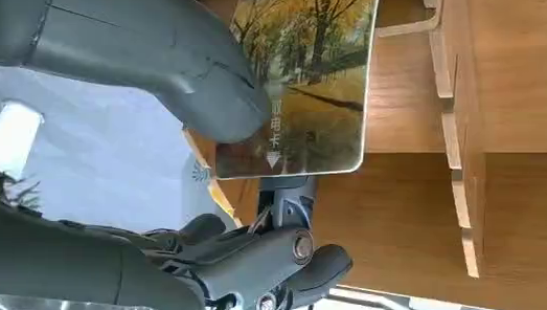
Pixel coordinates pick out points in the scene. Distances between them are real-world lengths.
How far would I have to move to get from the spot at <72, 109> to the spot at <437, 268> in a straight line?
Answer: 264.1 cm.
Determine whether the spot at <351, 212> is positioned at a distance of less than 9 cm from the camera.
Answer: No.
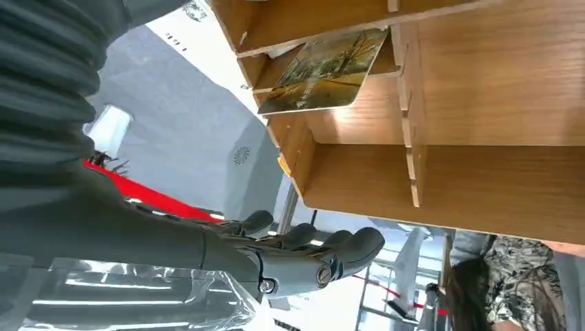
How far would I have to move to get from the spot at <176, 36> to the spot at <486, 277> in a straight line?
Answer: 78.3 cm.
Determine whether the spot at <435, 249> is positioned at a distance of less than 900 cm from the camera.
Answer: Yes.
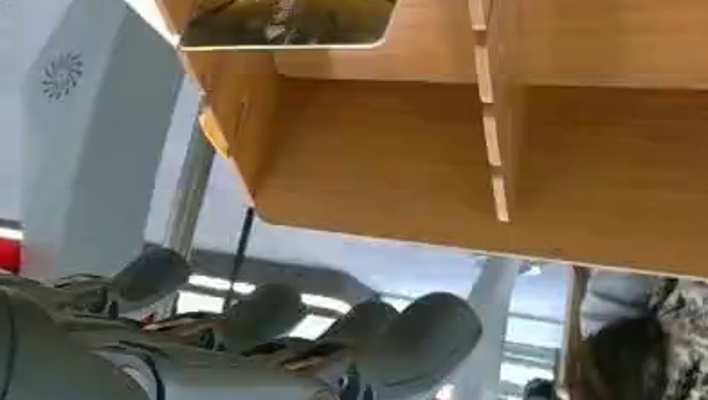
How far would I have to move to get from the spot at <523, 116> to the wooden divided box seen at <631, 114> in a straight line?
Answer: 3.4 cm.
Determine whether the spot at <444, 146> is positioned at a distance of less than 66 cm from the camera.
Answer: Yes.
